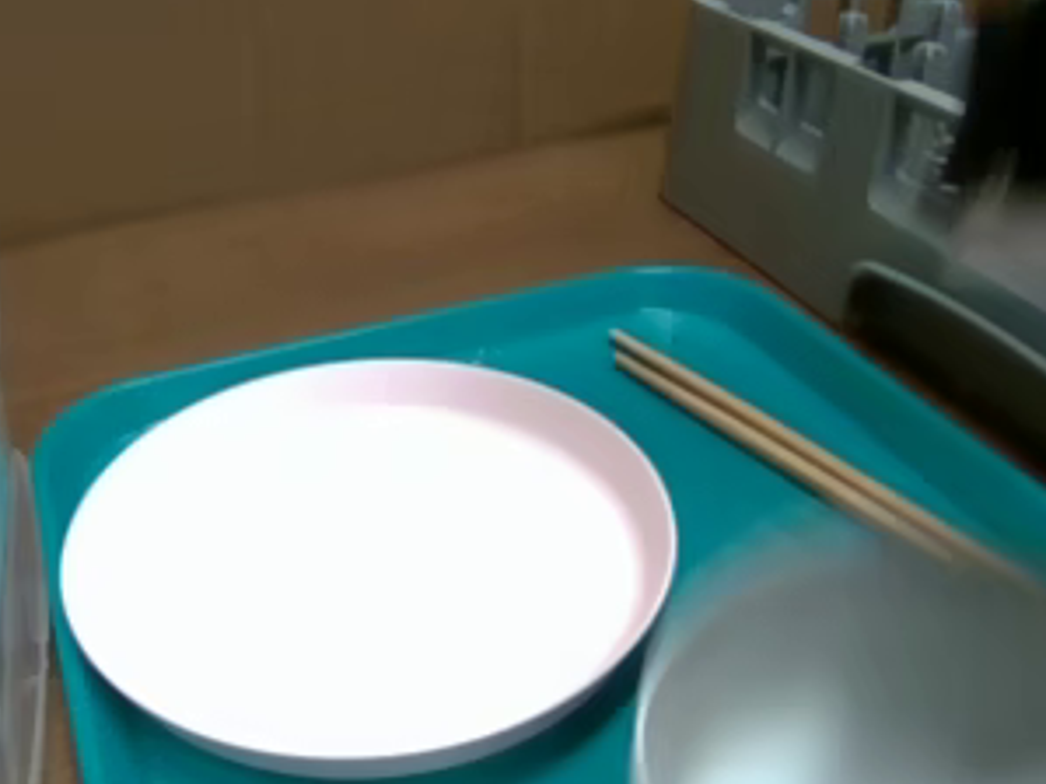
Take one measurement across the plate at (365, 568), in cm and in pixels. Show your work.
True span ≈ 18.2 cm
Edges: (61, 568), (669, 568)
Span in pixels = 669 − 61 = 608 px
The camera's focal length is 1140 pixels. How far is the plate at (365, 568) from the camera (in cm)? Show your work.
Distance from the camera = focal length × true span / span in pixels = 1140 × 18.2 / 608 = 34.1 cm
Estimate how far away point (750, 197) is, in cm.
52.5
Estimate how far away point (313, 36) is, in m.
0.586
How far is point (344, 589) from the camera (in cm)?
35.3
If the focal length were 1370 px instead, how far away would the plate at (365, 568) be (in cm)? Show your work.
Distance from the camera = focal length × true span / span in pixels = 1370 × 18.2 / 608 = 41.0 cm
